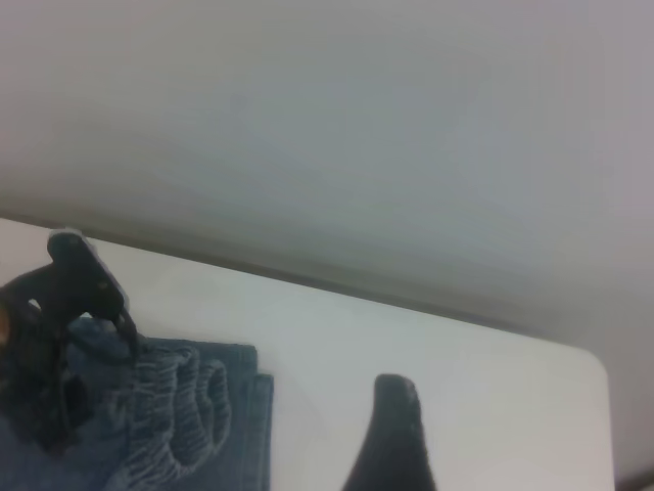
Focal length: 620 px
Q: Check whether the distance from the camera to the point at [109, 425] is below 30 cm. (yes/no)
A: No.
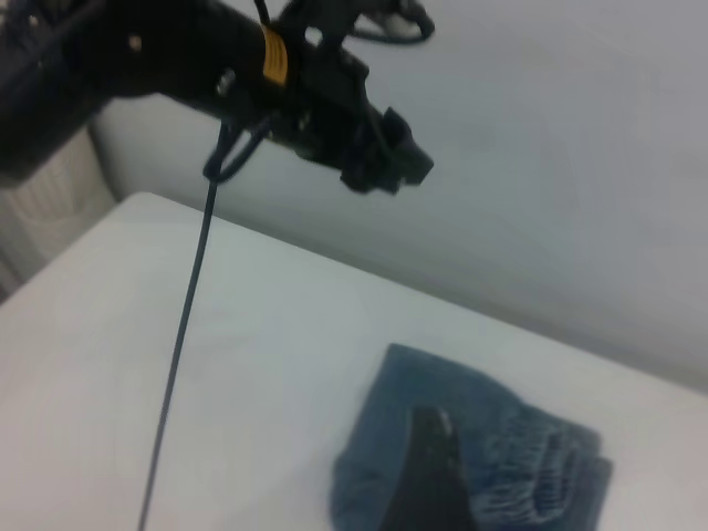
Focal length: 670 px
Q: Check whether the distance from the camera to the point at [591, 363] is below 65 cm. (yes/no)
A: No.
